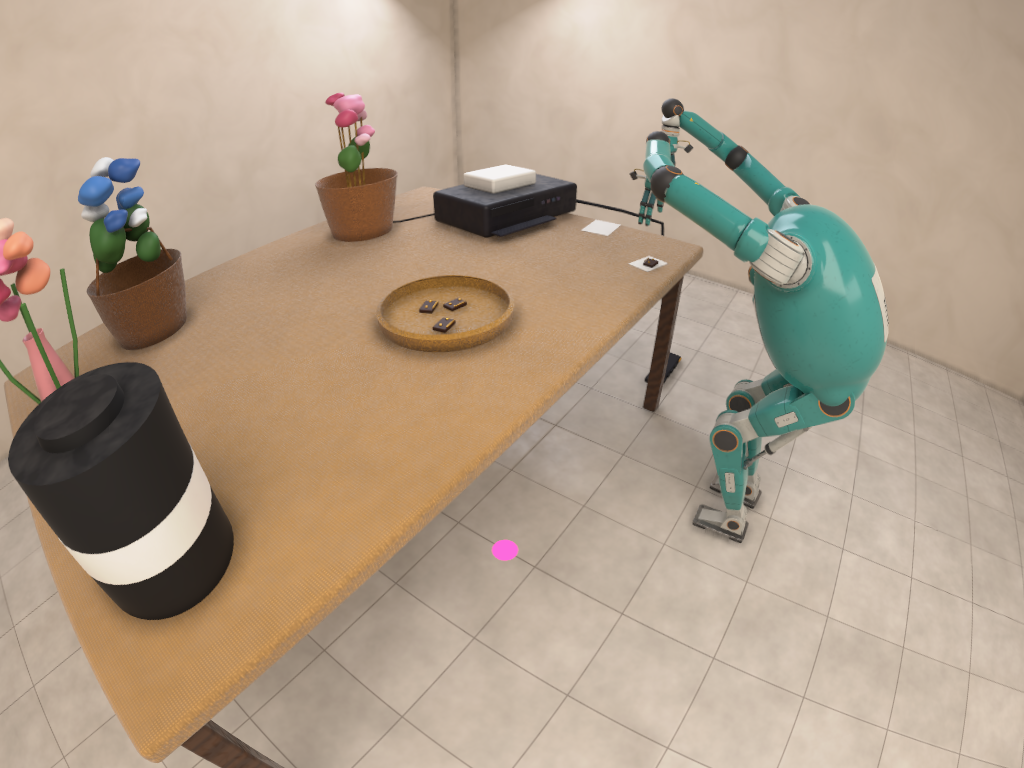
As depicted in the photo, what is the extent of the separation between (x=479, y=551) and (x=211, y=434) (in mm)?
979

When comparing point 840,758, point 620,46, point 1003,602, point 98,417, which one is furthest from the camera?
point 620,46

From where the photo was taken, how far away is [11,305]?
2.302 feet

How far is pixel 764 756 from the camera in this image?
101.9 cm

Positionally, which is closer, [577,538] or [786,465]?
[577,538]

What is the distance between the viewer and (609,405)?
226.8 cm

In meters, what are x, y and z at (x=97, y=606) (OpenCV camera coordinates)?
(-0.675, 0.363, 0.589)

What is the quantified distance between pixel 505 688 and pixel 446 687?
164mm

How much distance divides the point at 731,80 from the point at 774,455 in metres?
2.285

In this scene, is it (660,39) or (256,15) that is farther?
(660,39)

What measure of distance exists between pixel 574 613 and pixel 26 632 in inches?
79.97

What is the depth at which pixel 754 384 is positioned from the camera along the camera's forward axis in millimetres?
1574

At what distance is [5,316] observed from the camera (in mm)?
697

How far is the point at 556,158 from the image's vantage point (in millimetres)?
3628

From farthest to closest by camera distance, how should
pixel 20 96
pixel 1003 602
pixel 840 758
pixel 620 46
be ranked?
pixel 620 46
pixel 20 96
pixel 1003 602
pixel 840 758

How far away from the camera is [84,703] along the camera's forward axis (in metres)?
1.003

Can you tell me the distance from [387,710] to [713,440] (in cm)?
123.5

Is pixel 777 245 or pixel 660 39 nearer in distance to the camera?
pixel 777 245

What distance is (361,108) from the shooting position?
5.297 feet

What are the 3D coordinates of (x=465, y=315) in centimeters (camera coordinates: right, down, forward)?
(-12.0, -17.7, 131.6)

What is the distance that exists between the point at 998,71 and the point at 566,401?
314.5 cm

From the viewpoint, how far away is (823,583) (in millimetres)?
1459

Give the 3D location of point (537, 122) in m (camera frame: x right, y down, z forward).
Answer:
(0.193, -1.983, 3.552)
